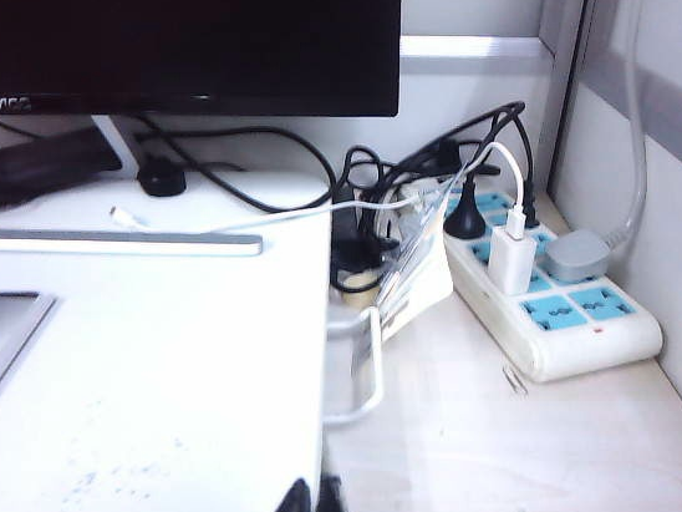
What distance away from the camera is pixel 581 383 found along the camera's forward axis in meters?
0.365

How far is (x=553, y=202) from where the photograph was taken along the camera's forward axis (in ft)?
1.993

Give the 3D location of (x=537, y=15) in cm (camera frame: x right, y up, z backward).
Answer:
(19.4, 23.8, -56.1)

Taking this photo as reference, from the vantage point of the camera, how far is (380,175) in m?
0.581

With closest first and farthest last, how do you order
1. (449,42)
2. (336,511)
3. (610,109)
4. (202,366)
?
1. (336,511)
2. (202,366)
3. (610,109)
4. (449,42)

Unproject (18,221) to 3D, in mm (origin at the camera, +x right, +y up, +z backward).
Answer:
(-251, 27, -455)

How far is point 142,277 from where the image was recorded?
383mm

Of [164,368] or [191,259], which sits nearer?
[164,368]

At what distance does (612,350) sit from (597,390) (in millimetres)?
28

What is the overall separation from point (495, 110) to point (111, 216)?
369mm

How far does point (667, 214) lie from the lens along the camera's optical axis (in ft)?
1.256

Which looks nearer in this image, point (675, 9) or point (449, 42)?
point (675, 9)

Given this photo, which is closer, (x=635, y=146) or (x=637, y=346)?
(x=637, y=346)

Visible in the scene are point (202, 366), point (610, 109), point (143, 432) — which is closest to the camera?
point (143, 432)

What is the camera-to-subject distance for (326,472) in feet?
0.997

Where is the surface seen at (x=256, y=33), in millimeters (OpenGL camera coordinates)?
(-56, 148, -385)

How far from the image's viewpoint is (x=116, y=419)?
0.895ft

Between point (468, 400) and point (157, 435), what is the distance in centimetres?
18.7

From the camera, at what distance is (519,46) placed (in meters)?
0.559

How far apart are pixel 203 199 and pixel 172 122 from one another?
128 mm

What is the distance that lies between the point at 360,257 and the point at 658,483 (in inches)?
10.77

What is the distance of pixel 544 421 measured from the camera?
33.7 cm

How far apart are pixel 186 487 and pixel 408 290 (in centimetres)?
18.3
